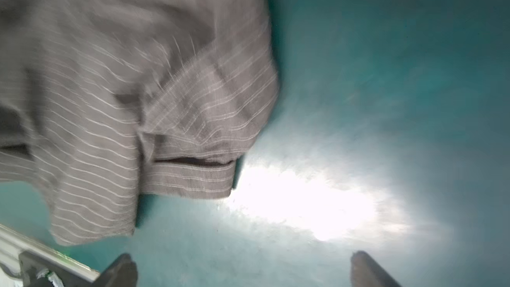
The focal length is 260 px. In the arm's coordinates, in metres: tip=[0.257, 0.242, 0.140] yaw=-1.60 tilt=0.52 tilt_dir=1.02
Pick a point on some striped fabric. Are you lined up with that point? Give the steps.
Striped fabric: at (74, 70)
Going straight down, the gripper lands at: (305, 151)
Offset right in the picture ≈ -0.254 m
Offset up in the picture ≈ 0.060 m
Picture right, in the arm's axes = (cos(yaw), sin(yaw)) = (cos(-1.60), sin(-1.60)) = (-0.029, -1.000)
Picture up, in the arm's axes = (-sin(yaw), cos(yaw)) = (1.000, -0.029)
Move = offset right × picture right + offset up × picture up = -0.254 × (-0.029, -1.000) + 0.060 × (1.000, -0.029) = (0.067, 0.252) m
Goal = tip + move = (0.257, 0.242) + (0.067, 0.252) = (0.324, 0.494) m
Length of the move = √(0.067² + 0.252²) = 0.261 m
Lined up (within 0.02 m)? 0.261 ≥ 0.02, so no
